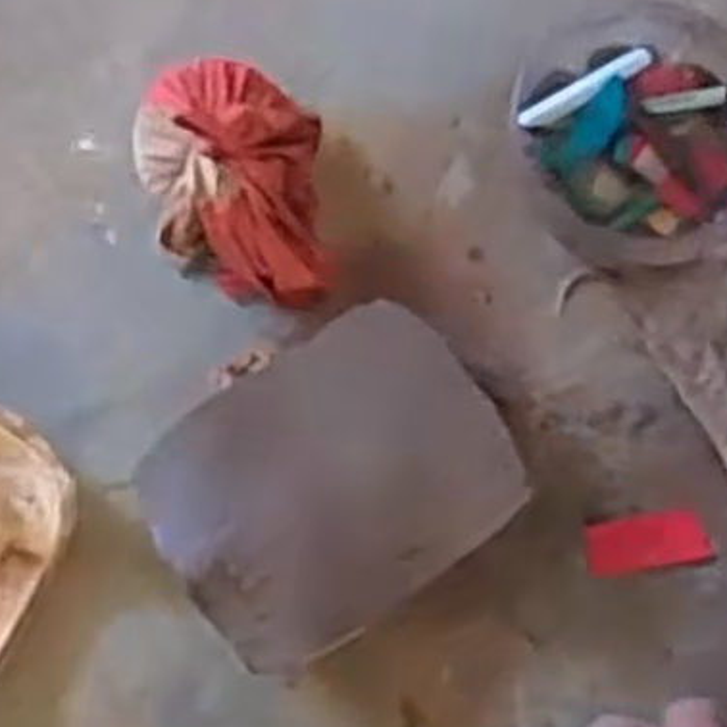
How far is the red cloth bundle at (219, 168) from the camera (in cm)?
142.1
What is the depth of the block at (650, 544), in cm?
140.9
